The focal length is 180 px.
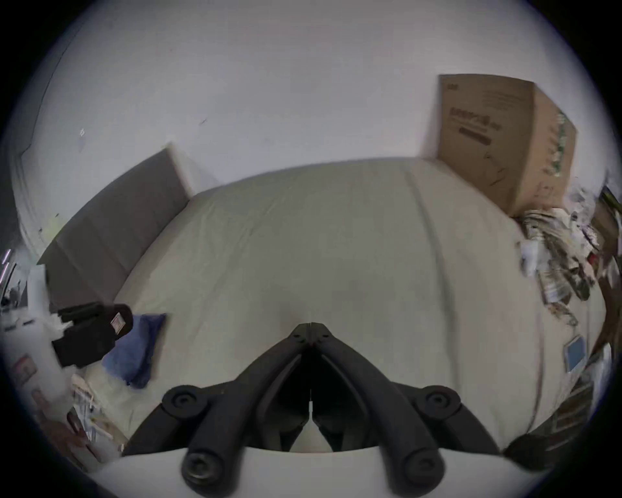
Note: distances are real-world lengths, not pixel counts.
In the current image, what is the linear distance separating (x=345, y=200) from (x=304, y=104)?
1.852ft

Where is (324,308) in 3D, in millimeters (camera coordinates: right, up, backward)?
(24, -103, -311)

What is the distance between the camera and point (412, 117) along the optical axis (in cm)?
68.8

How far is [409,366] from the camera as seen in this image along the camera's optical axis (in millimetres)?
210

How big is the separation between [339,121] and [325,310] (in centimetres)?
85.5

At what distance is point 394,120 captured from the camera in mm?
713

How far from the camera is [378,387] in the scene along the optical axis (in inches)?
1.89

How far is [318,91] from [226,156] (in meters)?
0.588

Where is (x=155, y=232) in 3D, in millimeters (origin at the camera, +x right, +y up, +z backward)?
(-760, 80, -687)

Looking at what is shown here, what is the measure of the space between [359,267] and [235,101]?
0.940 meters

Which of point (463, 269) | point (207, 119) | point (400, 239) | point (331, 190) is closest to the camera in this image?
point (463, 269)

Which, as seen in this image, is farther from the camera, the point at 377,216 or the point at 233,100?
the point at 233,100

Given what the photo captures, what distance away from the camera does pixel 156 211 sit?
699 mm

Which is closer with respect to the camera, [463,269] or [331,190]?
[463,269]

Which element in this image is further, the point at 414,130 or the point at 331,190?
the point at 414,130

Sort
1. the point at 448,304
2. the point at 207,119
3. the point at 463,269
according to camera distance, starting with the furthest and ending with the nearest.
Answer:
1. the point at 207,119
2. the point at 463,269
3. the point at 448,304

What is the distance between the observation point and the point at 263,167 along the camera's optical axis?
3.010ft

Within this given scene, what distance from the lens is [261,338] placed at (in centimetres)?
28.6

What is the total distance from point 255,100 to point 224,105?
0.549 ft

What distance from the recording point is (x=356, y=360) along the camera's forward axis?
64 millimetres

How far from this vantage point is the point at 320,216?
1.698 feet

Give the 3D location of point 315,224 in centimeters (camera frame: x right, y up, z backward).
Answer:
(1.1, 6.6, -49.0)

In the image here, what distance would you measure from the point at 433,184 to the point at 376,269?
493 mm
